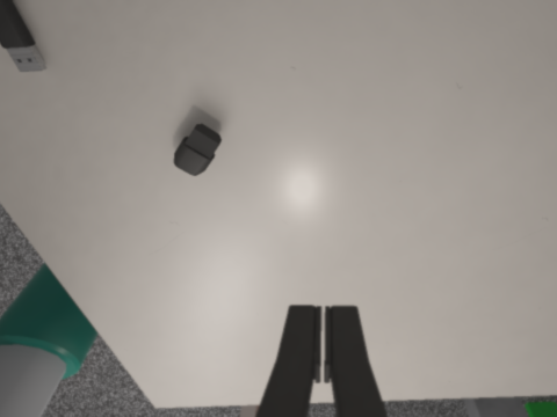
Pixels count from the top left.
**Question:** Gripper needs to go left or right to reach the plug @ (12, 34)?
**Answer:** left

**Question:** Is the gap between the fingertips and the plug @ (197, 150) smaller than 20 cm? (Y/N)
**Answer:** Y

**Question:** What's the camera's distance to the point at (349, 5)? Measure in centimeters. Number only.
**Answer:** 16.7

